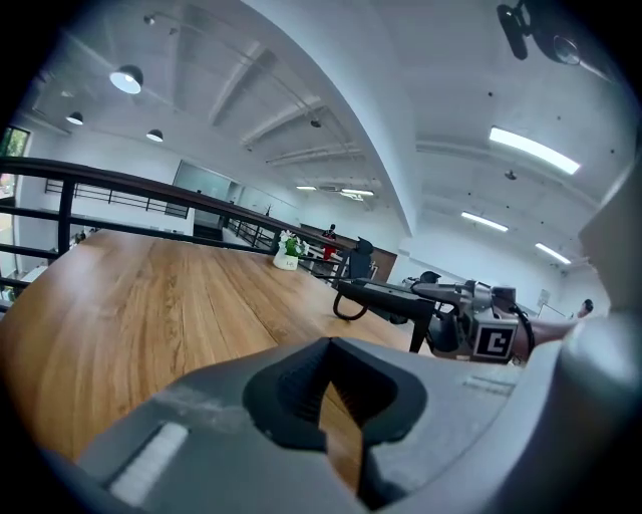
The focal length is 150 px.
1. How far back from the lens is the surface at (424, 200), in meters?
3.842
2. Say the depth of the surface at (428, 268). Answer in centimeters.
412.6
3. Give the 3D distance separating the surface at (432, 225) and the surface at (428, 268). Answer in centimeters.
136.7
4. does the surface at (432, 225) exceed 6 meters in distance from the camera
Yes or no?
No.
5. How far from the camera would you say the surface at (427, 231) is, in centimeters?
419.8
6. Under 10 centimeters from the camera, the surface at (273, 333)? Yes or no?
No.
